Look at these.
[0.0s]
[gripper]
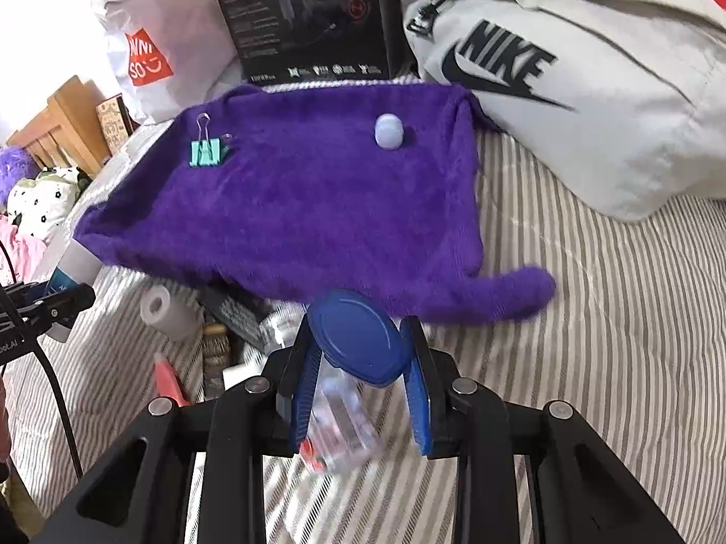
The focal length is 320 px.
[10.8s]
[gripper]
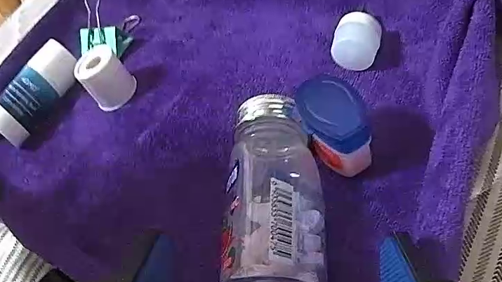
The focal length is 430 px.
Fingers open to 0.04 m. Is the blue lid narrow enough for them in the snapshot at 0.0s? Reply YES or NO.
YES
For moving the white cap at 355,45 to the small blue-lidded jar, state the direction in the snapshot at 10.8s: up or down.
down
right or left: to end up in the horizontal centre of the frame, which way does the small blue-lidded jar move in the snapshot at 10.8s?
left
